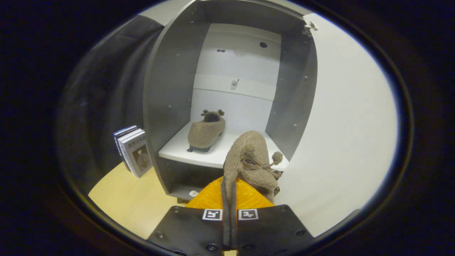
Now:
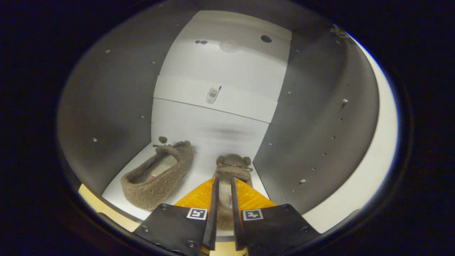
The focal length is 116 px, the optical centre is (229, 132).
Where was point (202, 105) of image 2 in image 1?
[228, 91]
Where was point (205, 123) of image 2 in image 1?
[230, 103]
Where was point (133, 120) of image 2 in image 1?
[184, 101]
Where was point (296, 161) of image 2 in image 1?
[289, 115]
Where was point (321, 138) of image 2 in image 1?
[298, 99]
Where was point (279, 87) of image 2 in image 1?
[276, 77]
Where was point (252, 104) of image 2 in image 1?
[259, 89]
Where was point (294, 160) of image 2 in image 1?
[288, 115]
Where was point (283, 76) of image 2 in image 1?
[278, 69]
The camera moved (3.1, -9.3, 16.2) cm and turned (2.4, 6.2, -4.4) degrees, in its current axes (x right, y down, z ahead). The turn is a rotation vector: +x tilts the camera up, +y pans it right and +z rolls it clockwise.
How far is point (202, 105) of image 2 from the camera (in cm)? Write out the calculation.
In image 1: (228, 91)
Lens distortion: too large to triangulate
Estimated depth ≈ 29.6 cm
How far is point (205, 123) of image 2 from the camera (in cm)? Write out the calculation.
In image 1: (230, 103)
Lens distortion: too large to triangulate
Estimated depth ≈ 31.5 cm
